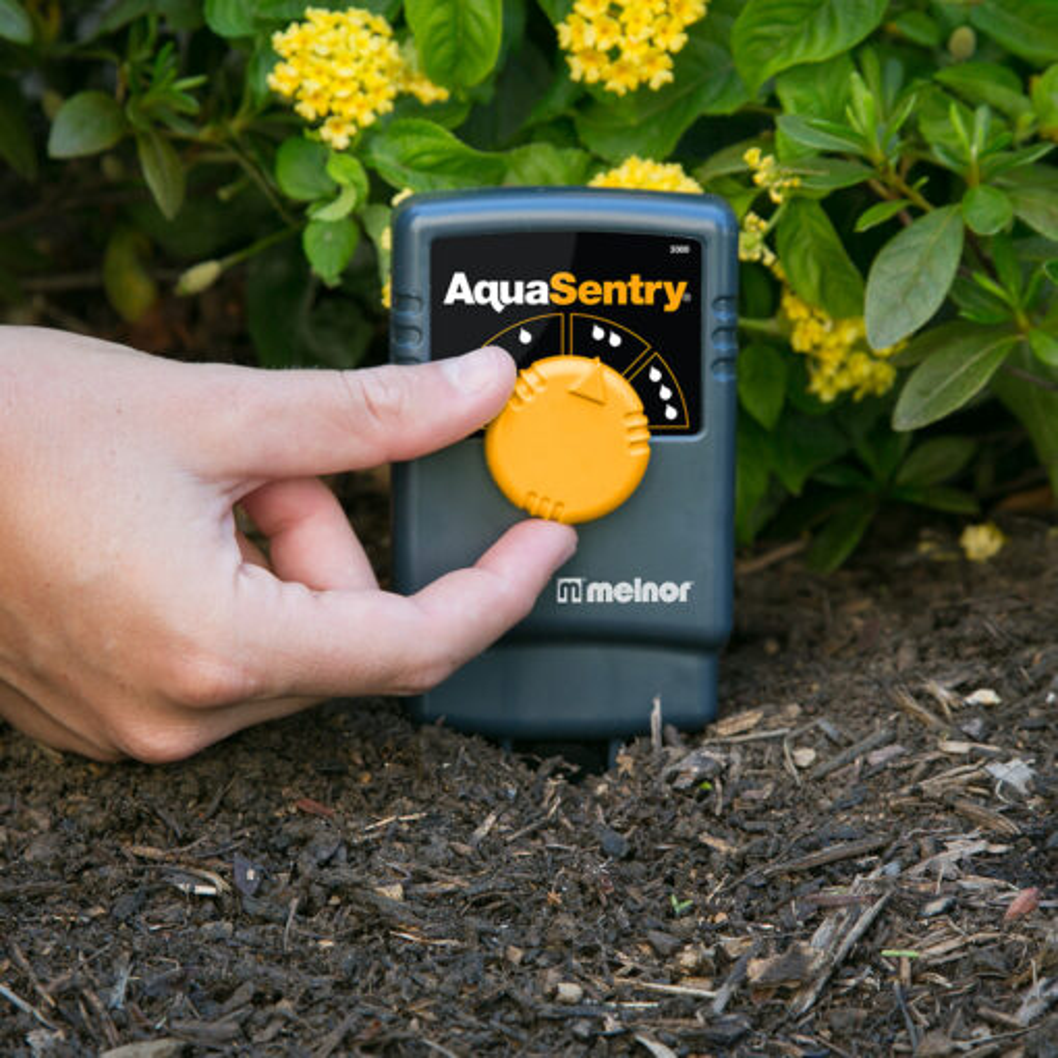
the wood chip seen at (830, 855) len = 2.7 centimeters
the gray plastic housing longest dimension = 12.1 centimeters
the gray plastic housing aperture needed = 7.4 centimeters
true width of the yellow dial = 3.6 centimeters
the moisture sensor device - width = 7.4 centimeters
